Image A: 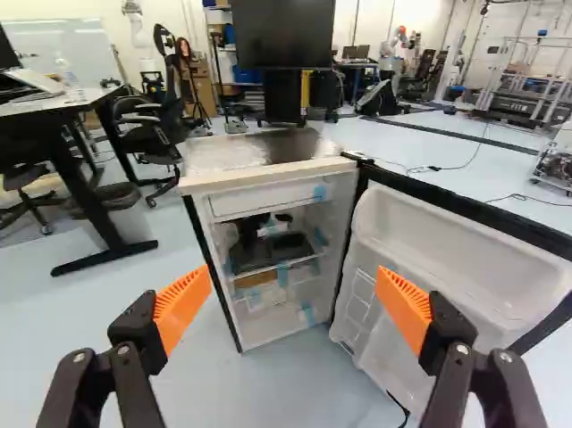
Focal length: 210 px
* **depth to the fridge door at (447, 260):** 0.456 m
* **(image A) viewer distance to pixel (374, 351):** 0.717 m
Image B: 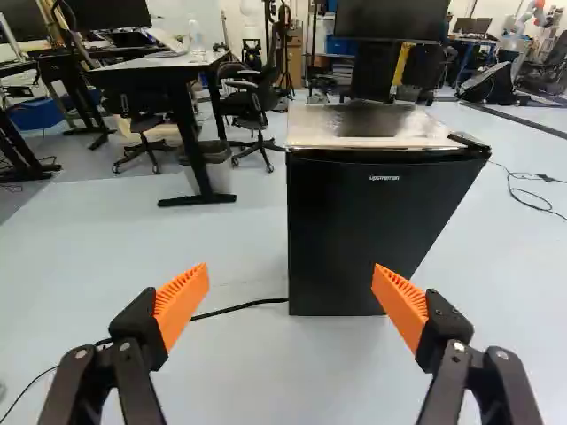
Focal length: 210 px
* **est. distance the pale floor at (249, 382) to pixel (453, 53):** 7.077 m
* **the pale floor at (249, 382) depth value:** 0.750 m
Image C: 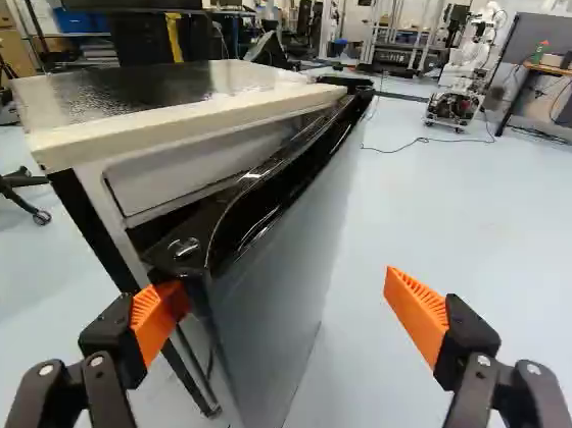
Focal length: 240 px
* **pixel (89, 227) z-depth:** 0.223 m
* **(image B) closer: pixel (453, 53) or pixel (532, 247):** pixel (532, 247)
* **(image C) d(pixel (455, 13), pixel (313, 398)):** 9.076 m
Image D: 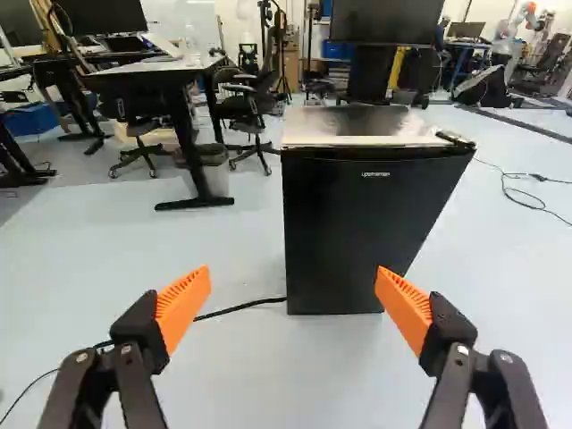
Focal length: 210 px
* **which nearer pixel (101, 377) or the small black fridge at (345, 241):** pixel (101, 377)
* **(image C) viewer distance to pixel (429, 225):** 1.416 m
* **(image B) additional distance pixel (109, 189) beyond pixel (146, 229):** 0.347 m
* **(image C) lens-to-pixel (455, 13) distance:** 6.148 m
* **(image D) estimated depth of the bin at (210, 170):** 1.435 m
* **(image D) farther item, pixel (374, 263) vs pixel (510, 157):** pixel (510, 157)
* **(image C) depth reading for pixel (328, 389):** 0.696 m
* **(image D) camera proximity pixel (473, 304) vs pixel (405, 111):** pixel (405, 111)
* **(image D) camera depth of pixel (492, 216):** 1.568 m
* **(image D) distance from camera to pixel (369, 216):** 0.614 m
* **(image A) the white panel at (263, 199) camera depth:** 0.592 m
